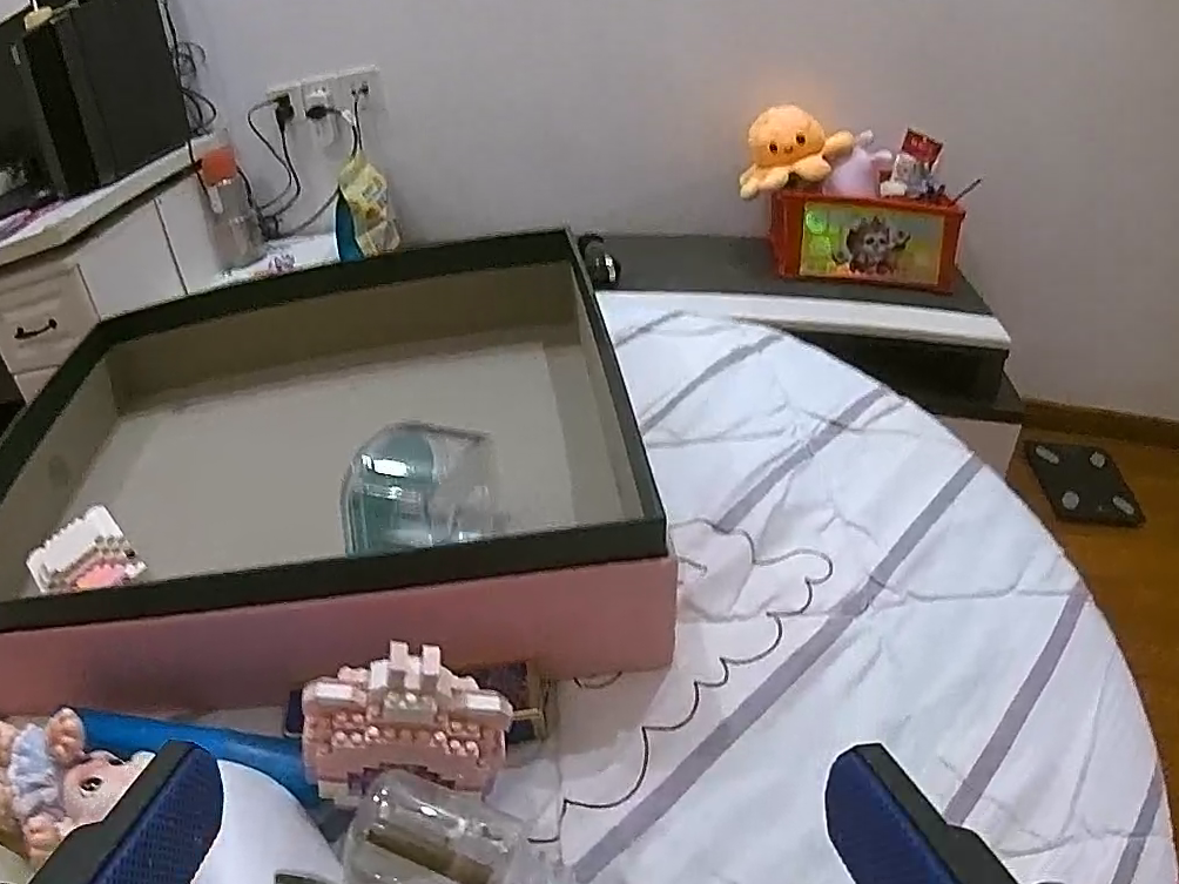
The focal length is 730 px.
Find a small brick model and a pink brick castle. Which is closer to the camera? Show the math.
Small brick model: at (87, 550), depth ≈ 24.8 cm
Pink brick castle: at (415, 727), depth ≈ 16.5 cm
Compare the depths: 16.5 < 24.8
Closer: pink brick castle
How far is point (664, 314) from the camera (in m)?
0.387
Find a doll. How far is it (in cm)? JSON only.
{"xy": [75, 778], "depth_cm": 16.8}
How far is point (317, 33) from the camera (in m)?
1.107
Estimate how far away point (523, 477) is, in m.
0.291
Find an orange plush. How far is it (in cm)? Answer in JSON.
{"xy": [788, 144], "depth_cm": 98.2}
